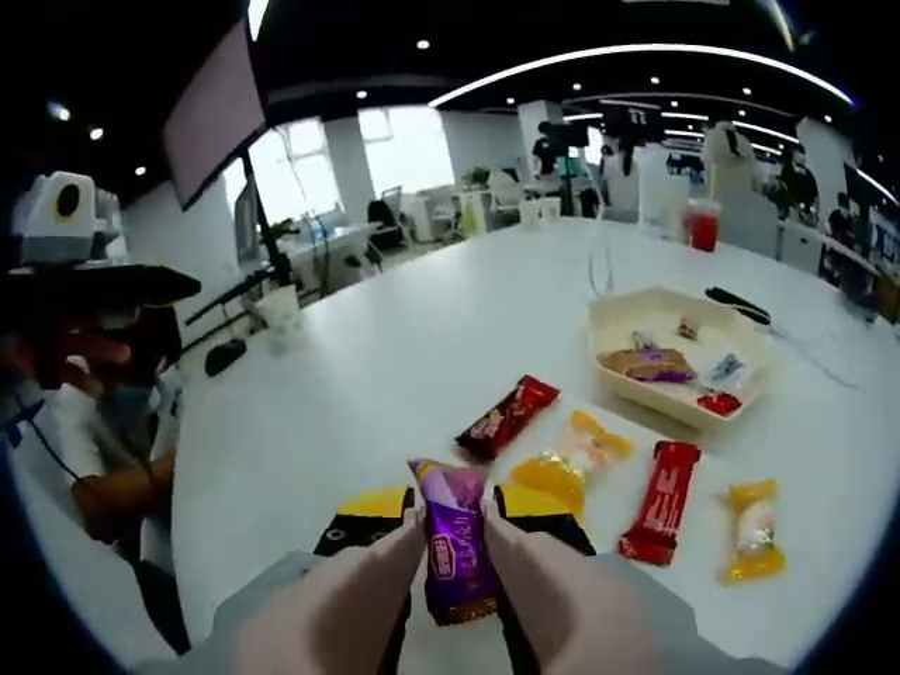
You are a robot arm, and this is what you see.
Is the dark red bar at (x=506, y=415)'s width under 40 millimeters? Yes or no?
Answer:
Yes
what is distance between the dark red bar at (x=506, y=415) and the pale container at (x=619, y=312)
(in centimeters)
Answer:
Around 19.3 centimeters
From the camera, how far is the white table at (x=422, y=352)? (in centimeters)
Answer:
Around 33.8 centimeters
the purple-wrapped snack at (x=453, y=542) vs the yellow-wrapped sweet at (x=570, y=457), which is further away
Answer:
The yellow-wrapped sweet
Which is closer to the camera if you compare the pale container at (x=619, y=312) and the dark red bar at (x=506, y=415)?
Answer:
The dark red bar
